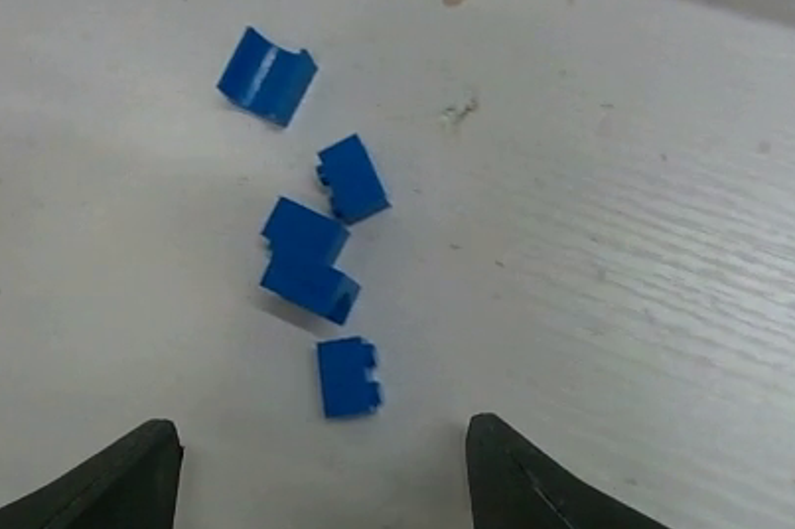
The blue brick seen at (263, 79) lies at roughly 0.172 meters from the camera.
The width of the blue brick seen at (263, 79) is 0.018 meters.
